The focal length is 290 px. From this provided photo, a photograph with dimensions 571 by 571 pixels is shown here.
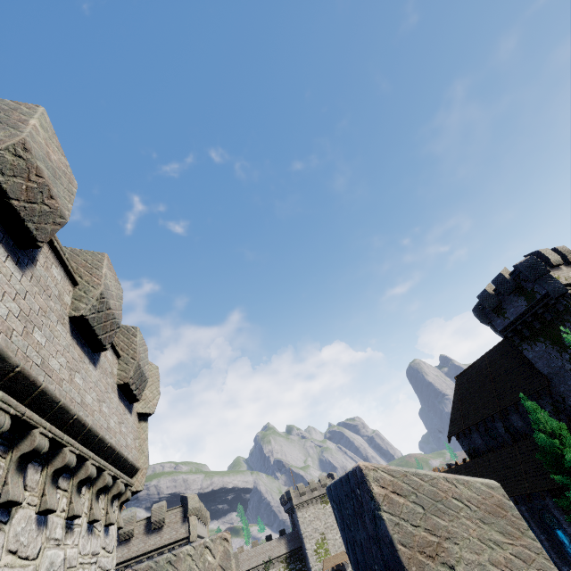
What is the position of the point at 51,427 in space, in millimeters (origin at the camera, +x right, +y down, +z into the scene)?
(-3598, 2187, 4387)

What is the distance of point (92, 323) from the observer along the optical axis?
5703mm

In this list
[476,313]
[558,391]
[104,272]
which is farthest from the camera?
[476,313]

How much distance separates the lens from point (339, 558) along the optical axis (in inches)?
2120

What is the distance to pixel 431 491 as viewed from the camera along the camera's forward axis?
251 cm

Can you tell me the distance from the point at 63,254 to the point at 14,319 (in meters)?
2.27

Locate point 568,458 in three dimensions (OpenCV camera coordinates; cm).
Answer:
(1730, 1054, 1744)

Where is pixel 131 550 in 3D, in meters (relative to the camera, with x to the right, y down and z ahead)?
(-15.36, 26.41, 28.50)

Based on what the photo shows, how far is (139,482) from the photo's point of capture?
26.8 ft

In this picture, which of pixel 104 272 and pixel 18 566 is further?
pixel 104 272

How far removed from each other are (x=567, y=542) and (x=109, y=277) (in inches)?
1417

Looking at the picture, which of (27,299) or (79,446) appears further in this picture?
(79,446)

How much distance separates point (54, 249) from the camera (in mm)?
5125

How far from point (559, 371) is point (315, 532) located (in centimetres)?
5571

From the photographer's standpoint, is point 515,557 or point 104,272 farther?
point 104,272

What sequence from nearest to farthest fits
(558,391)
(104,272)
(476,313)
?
(104,272)
(558,391)
(476,313)

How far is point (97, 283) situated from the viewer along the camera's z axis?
596cm

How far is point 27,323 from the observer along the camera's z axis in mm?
4070

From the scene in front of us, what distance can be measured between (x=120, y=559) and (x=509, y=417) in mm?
40417

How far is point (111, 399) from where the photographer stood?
705 centimetres

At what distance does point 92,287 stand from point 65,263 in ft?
2.22

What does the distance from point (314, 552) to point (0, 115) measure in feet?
243

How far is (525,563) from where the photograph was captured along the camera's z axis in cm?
225
